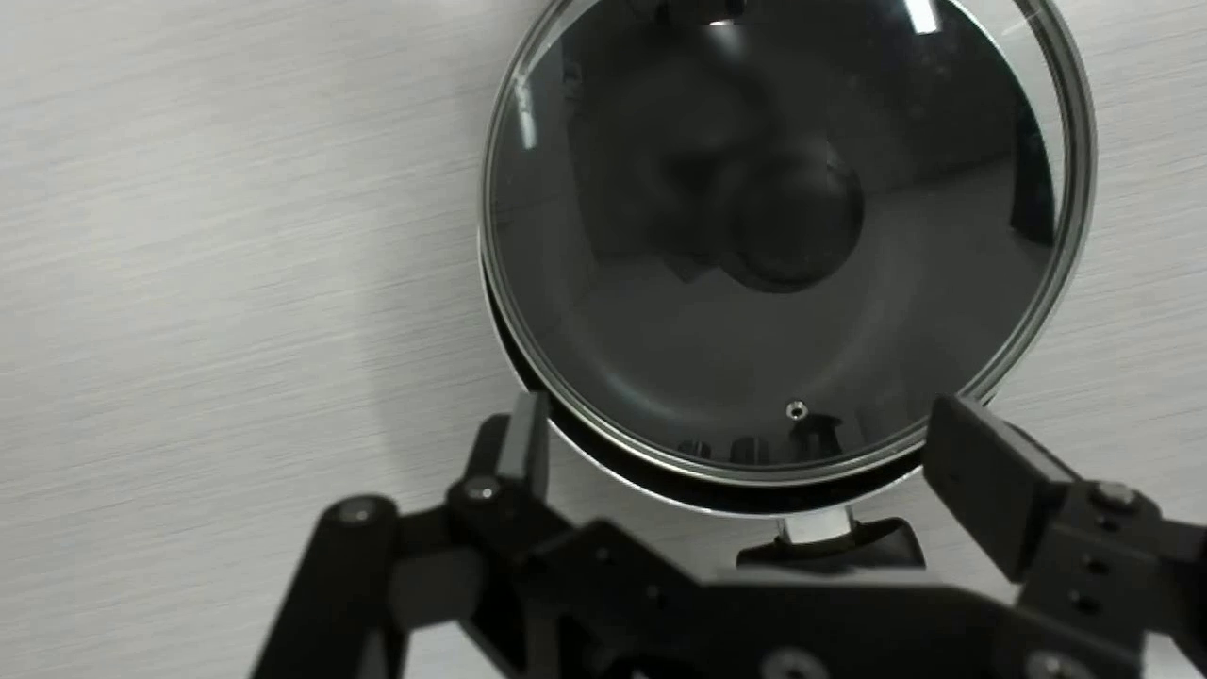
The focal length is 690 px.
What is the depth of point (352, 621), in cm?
8.7
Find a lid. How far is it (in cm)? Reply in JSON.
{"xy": [781, 227], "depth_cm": 24.4}
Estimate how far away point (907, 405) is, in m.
0.34
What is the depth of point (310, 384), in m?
0.42
